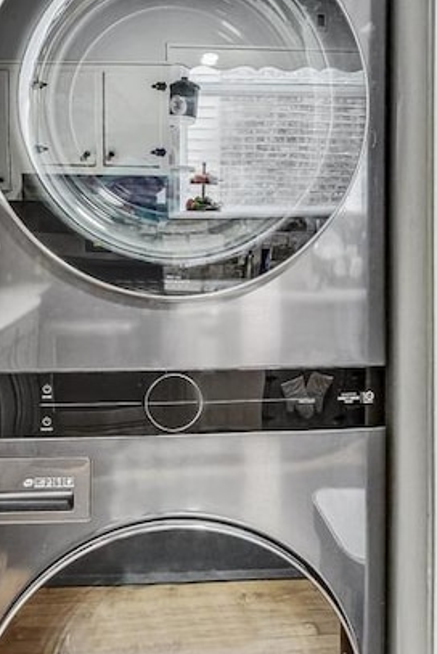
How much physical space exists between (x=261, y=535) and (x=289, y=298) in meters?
0.34

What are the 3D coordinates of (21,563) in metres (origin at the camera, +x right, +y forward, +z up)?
(-0.27, 1.05, -0.33)

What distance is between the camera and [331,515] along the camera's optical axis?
1127 millimetres

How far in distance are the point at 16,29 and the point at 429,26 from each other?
0.55 m

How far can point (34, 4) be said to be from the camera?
1051 millimetres

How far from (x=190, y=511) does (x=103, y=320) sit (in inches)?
11.6

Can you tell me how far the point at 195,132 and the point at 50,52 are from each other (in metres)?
0.22

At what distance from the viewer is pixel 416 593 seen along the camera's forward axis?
42.7 inches

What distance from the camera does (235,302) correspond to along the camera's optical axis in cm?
111

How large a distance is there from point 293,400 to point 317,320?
0.12 m

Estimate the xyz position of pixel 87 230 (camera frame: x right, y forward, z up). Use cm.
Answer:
(-18, 107, 13)

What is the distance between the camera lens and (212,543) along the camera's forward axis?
1100 millimetres

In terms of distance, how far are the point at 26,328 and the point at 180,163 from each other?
0.32m

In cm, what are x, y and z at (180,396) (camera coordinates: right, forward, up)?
(-5, 110, -10)

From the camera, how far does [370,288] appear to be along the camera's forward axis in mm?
1139

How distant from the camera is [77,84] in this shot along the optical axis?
108cm

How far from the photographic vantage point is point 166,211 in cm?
110

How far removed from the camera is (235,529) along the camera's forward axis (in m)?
1.10
